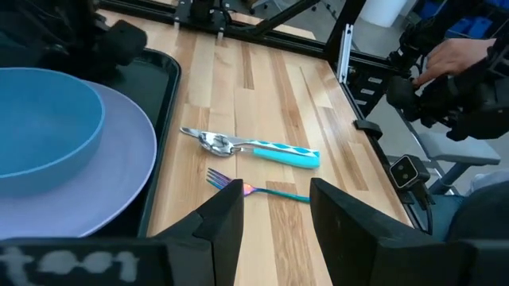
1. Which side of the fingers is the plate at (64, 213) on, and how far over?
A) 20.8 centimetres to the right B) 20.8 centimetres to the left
B)
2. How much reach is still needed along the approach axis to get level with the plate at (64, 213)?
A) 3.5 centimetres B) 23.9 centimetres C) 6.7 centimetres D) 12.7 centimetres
D)
